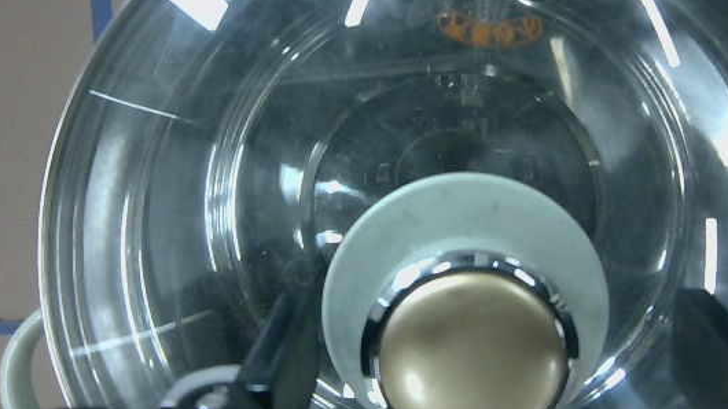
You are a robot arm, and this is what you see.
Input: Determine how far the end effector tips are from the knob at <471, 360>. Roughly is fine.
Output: 0.03 meters.
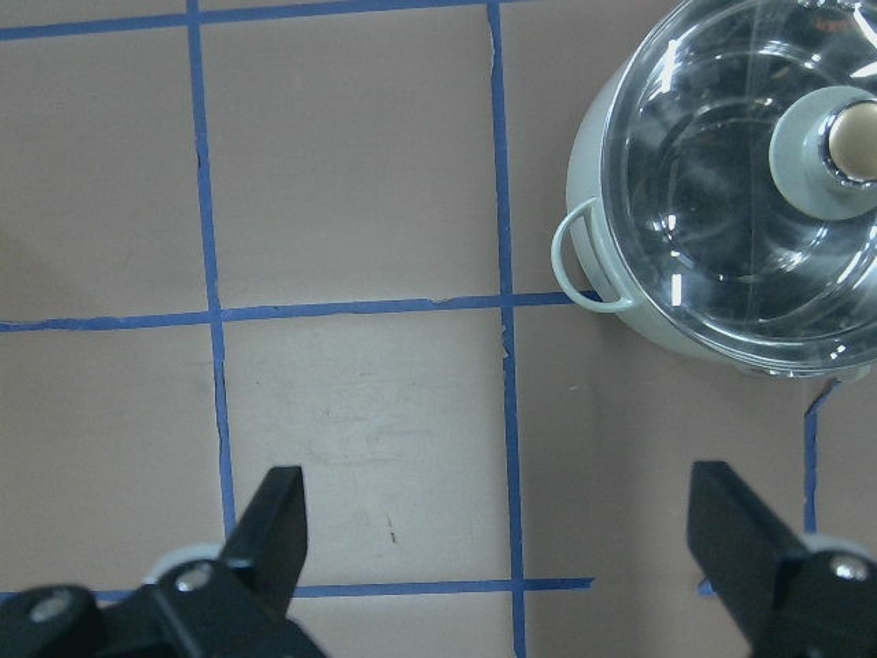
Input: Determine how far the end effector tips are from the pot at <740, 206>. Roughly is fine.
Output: 0.36 meters.
